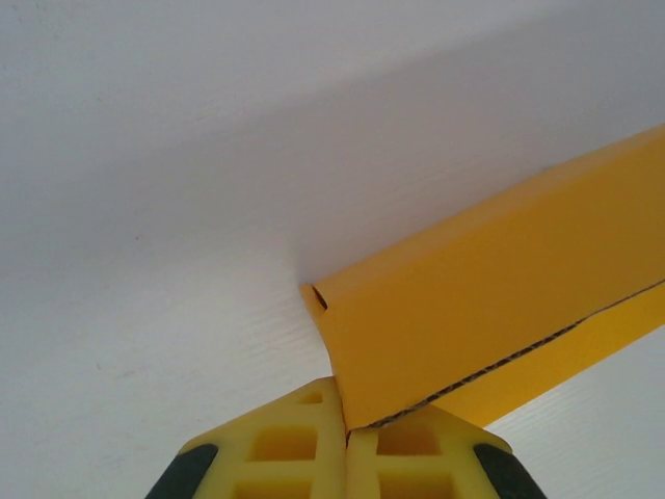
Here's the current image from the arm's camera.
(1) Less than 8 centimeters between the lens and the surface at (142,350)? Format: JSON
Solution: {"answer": false}
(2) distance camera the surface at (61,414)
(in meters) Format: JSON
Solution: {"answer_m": 0.19}
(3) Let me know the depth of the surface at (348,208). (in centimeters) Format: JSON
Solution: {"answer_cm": 20}
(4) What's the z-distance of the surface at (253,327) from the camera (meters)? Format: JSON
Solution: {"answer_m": 0.20}
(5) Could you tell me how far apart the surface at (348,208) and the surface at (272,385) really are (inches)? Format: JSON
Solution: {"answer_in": 4}
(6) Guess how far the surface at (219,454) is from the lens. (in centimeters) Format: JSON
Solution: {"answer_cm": 6}
